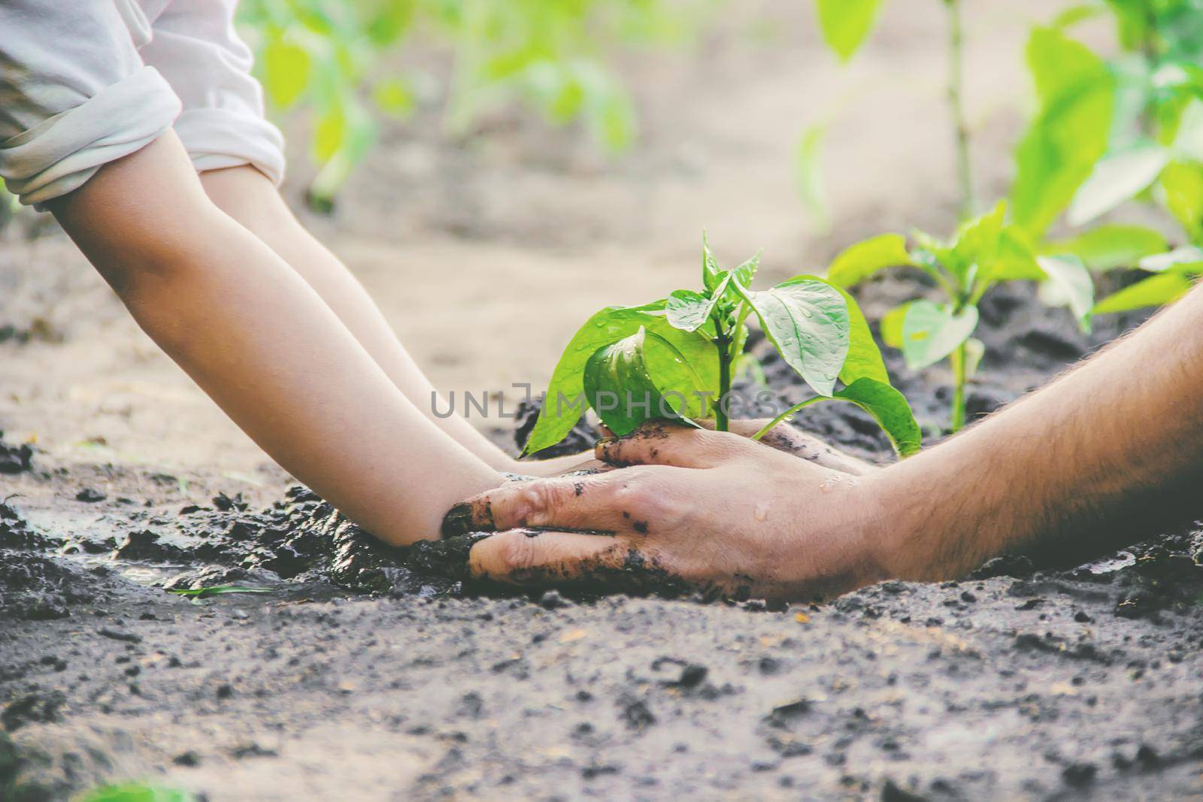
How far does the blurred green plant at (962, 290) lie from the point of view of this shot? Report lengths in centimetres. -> 76.1
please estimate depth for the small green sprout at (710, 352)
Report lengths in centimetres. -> 66.4
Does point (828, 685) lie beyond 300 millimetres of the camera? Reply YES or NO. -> YES.
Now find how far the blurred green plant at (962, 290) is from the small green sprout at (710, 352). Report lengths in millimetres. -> 172
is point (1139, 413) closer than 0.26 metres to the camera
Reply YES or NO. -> NO.
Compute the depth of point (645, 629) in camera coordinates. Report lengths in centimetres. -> 56.8
